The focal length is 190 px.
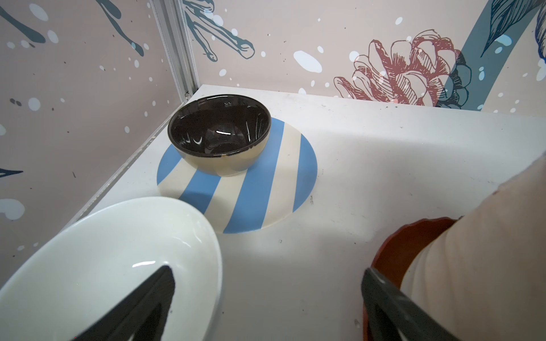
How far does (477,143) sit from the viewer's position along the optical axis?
0.990ft

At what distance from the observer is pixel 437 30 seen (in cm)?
34.4

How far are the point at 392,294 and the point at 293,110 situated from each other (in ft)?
1.029

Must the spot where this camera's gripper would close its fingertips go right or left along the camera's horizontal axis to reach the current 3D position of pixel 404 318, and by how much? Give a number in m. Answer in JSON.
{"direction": "right", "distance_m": 0.048}

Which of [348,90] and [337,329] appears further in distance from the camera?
[348,90]

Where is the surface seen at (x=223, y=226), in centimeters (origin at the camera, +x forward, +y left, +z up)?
(19.2, 4.6, -5.6)

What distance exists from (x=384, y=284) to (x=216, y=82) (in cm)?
47.1

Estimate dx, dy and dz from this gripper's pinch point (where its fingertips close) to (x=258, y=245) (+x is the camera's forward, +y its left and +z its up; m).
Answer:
(0.091, 0.010, -0.021)

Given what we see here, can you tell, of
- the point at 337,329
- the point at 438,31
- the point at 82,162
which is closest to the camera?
the point at 337,329

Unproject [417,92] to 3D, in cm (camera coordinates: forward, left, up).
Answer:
(40.2, -31.1, 14.7)

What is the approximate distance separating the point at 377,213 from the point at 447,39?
36.4 centimetres

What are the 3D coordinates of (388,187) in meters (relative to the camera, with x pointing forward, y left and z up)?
(0.237, -0.148, -0.024)

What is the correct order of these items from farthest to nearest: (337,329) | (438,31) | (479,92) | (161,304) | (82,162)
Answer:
(479,92)
(438,31)
(82,162)
(337,329)
(161,304)

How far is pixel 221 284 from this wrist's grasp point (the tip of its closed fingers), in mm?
33

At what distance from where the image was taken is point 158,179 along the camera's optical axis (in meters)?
0.227

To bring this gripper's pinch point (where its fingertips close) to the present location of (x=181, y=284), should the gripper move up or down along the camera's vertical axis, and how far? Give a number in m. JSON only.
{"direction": "down", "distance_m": 0.039}

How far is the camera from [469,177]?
252 millimetres

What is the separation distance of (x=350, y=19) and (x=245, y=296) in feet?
1.426

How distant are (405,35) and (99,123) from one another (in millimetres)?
530

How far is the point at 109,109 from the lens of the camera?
0.288 metres

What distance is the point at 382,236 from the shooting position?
0.640 feet

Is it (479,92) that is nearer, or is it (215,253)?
(215,253)

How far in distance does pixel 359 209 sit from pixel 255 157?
0.422 feet

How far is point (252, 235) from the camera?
0.192 metres

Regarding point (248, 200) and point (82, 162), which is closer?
point (248, 200)

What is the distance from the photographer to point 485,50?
0.351 metres

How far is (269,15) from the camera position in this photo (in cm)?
36.1
